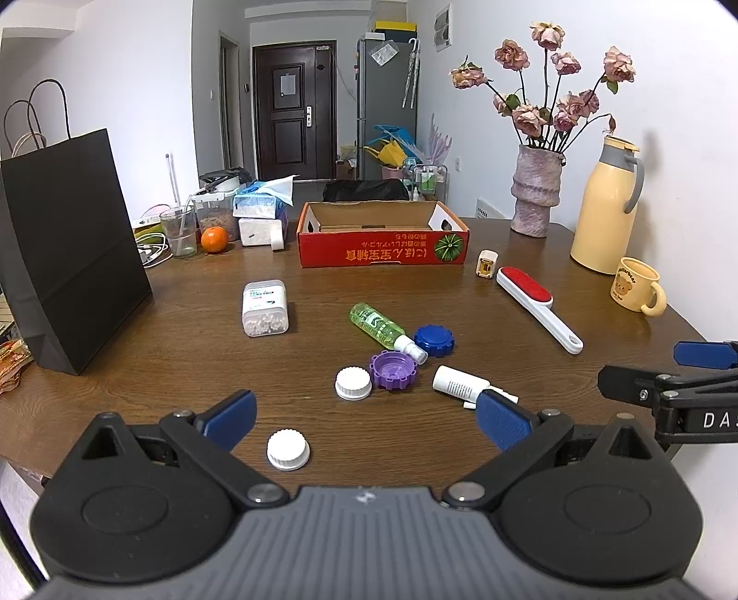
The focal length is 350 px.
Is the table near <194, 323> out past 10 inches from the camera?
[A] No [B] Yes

[B] Yes

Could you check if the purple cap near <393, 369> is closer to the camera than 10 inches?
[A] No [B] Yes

[A] No

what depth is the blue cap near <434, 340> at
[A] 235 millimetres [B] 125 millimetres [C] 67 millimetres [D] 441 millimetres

[D] 441 millimetres

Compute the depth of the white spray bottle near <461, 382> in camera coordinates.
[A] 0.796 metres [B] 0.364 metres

[B] 0.364 metres

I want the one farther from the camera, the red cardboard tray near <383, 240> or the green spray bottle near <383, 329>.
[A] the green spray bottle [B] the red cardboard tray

[B] the red cardboard tray

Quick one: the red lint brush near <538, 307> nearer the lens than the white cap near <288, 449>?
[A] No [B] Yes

[A] No

